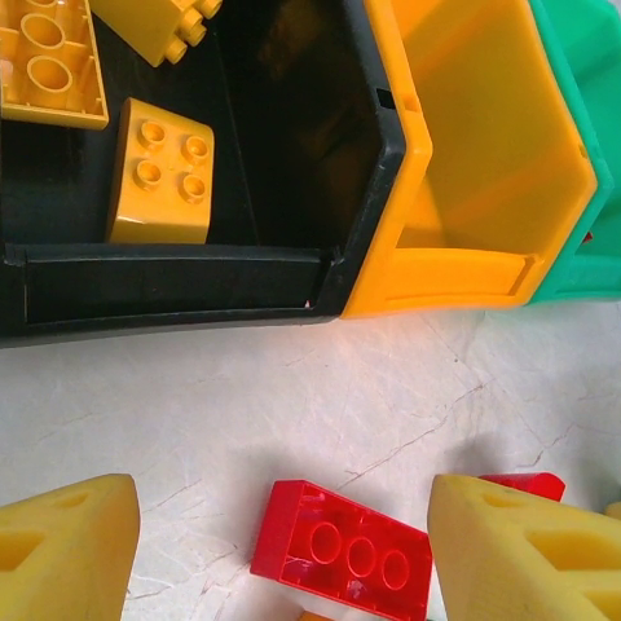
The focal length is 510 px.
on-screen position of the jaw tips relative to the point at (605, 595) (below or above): above
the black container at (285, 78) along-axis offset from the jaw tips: 14.4 centimeters
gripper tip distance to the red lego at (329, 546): 8.8 centimeters
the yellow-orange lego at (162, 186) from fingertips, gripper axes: 4.1 centimeters left, 3.5 centimeters up, 10.7 centimeters forward
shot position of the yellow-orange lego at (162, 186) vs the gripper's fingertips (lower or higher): higher
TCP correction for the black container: 0.2 centimeters right, 6.8 centimeters up
